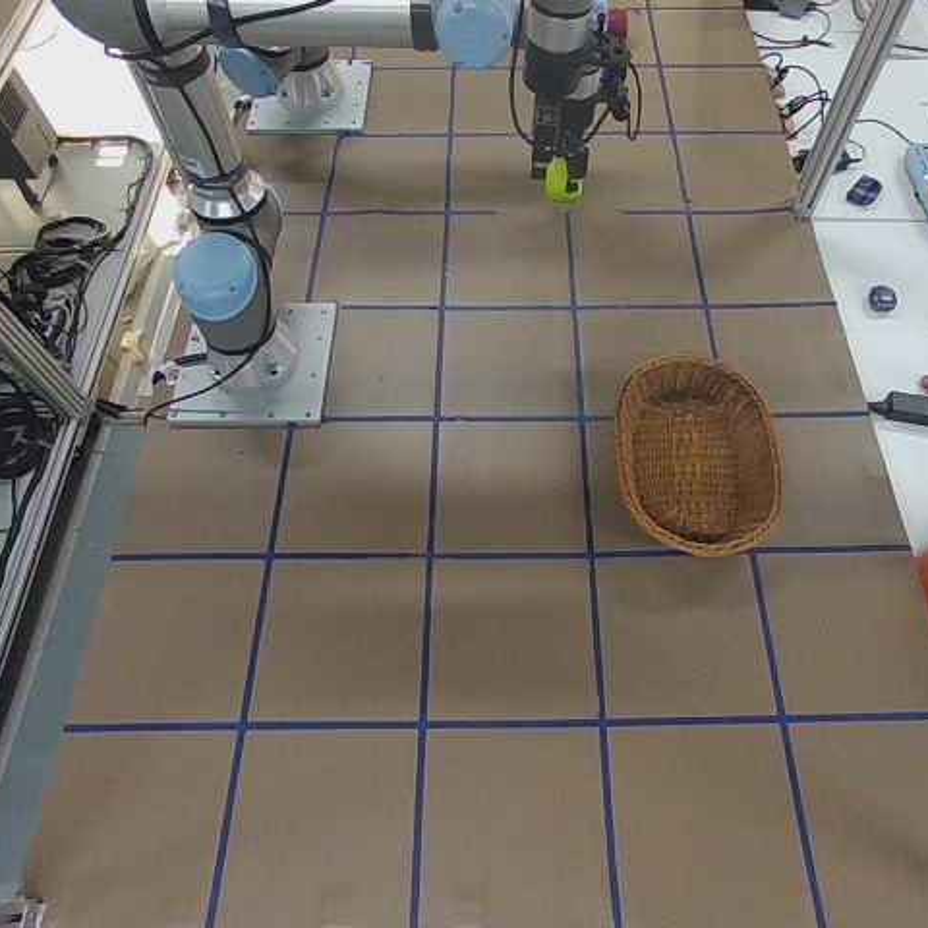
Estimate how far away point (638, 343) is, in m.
1.26
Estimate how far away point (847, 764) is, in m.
0.92
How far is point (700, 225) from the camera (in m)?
1.40
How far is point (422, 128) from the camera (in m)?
1.56
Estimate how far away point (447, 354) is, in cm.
124.8
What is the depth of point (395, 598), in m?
1.03
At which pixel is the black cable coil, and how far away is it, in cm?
(8, 439), 197.0 cm
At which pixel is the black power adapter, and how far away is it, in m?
(899, 406), 1.257 m
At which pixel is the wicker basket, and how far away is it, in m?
(698, 443), 1.136 m
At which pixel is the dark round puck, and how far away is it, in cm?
(880, 298), 138.7 cm
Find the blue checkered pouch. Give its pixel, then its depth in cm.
(867, 190), 152.2 cm
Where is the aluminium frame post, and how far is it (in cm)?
(872, 41), 110.5 cm
